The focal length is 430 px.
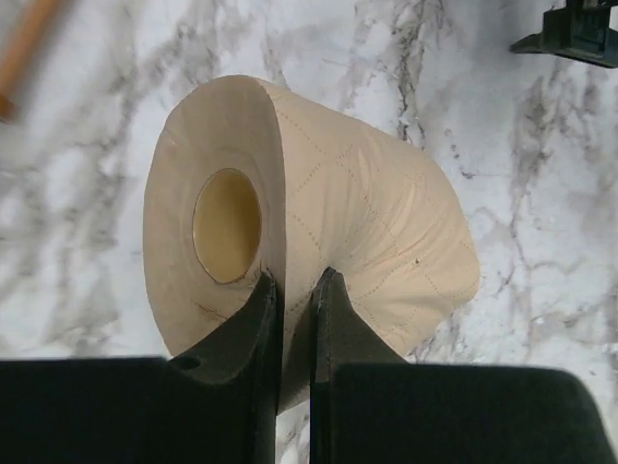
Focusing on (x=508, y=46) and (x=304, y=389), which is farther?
(x=508, y=46)

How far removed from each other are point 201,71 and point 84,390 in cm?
28.6

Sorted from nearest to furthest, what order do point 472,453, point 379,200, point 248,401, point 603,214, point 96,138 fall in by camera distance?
point 472,453, point 248,401, point 379,200, point 96,138, point 603,214

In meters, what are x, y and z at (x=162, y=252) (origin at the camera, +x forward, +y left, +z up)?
(0.182, 0.062, -0.009)

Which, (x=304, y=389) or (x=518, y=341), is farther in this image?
(x=518, y=341)

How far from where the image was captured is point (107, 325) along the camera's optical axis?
0.881 feet

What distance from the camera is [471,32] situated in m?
0.34

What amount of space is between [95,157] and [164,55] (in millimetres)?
80

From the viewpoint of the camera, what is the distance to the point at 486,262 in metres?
0.33

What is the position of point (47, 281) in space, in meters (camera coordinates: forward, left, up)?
(0.262, 0.158, -0.030)

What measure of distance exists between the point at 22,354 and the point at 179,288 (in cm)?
15.2

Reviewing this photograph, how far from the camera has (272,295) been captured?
0.12 metres

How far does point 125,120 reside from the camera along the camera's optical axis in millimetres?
275

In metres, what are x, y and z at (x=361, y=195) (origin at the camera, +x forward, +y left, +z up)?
(0.136, -0.017, 0.011)

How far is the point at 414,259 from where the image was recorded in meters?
0.16

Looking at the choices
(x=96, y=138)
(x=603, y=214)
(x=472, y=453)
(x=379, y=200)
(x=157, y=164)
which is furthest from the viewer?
(x=603, y=214)

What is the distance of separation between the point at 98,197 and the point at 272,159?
0.19 metres

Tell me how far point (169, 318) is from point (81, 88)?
178 mm

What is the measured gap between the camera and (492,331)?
0.33 m

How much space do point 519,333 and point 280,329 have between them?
285 millimetres

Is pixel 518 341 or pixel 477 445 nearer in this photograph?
pixel 477 445

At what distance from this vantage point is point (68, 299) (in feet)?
0.87

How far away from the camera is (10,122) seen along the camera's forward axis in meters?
0.26
